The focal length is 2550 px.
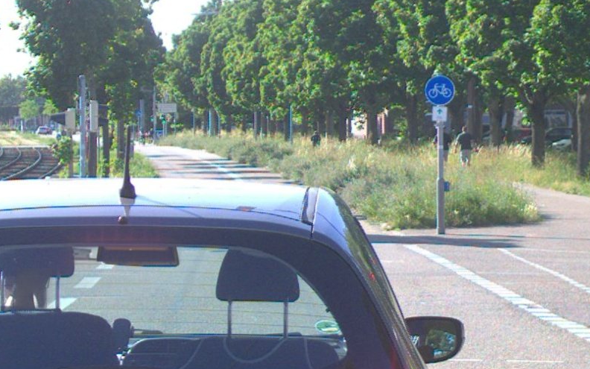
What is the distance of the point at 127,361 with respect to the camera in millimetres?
7372

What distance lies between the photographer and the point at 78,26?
56.5 metres

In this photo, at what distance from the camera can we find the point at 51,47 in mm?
67485

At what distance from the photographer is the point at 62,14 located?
5682 centimetres

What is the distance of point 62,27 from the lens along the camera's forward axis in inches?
2263

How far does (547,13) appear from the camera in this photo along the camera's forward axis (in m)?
79.9

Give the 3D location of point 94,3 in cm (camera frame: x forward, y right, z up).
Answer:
(5631, -440, 397)

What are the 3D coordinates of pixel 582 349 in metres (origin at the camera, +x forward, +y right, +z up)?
(23.08, 2.61, -1.48)

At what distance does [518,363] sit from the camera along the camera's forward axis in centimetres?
2127

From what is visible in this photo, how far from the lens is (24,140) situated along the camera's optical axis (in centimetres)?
4740

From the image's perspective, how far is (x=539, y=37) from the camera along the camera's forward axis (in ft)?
248
